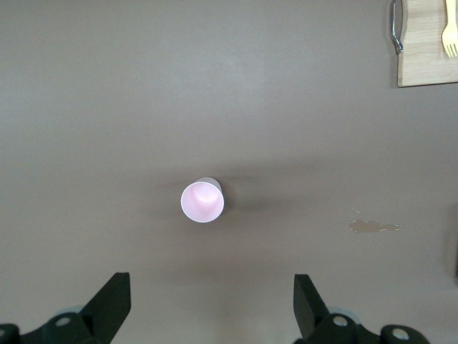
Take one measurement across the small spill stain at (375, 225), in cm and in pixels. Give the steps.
True span: about 10.9 cm
Edge pixels: (348, 225), (400, 225)
Span in the image = 400 - 348 = 52 px
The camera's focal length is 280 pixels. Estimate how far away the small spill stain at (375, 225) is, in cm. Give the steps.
Depth = focal length * true span / span in the image = 280 * 10.9 / 52 = 58.7 cm
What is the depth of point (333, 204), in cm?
57.4
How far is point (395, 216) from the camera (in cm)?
57.7
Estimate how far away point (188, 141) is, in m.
0.548
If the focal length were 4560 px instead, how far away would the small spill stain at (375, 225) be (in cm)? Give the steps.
Depth = focal length * true span / span in the image = 4560 * 10.9 / 52 = 955.8 cm
